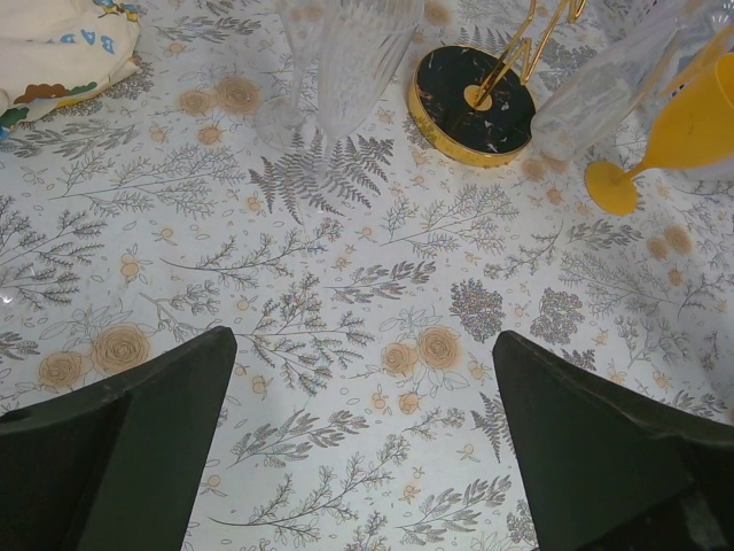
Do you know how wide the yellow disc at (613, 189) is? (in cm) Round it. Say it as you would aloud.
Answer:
eight centimetres
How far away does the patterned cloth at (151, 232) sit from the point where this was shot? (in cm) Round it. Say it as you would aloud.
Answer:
thirty-seven centimetres
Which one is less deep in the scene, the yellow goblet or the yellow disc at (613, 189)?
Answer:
the yellow goblet
